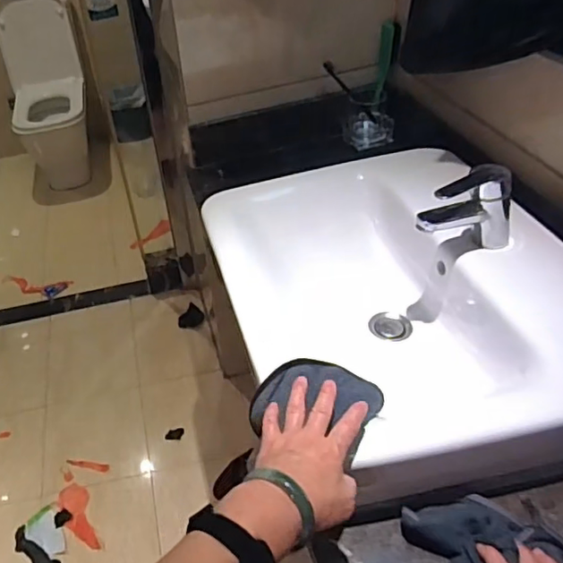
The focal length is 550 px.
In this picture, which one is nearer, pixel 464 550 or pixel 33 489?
pixel 464 550

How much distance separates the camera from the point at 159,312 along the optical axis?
1.919m

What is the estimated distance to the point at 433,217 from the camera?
0.801 m

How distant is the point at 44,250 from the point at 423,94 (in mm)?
1717

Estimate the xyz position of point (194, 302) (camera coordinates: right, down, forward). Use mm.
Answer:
(-321, 75, 1969)

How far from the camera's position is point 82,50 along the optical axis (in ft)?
8.329

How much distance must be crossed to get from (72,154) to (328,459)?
2544 millimetres

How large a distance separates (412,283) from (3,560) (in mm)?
1161

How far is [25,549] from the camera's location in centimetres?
129.5

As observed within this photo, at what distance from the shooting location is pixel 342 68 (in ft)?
3.903

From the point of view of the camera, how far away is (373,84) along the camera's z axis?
1.219 metres

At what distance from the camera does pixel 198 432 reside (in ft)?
5.216

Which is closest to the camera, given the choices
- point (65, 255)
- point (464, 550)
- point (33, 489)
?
point (464, 550)

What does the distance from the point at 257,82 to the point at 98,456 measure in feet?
3.526

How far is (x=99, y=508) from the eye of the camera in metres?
1.406

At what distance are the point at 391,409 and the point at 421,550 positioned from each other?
263 mm

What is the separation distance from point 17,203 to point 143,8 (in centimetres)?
153.2

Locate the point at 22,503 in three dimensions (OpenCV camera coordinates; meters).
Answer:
(-0.686, 0.587, 1.383)

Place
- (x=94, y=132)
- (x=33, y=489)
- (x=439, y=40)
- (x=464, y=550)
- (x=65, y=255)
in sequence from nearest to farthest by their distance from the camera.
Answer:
1. (x=464, y=550)
2. (x=439, y=40)
3. (x=33, y=489)
4. (x=65, y=255)
5. (x=94, y=132)

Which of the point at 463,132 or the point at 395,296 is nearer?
the point at 395,296

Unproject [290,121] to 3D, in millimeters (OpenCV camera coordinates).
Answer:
(11, -351, 1219)

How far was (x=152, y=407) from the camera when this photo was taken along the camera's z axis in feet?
5.339
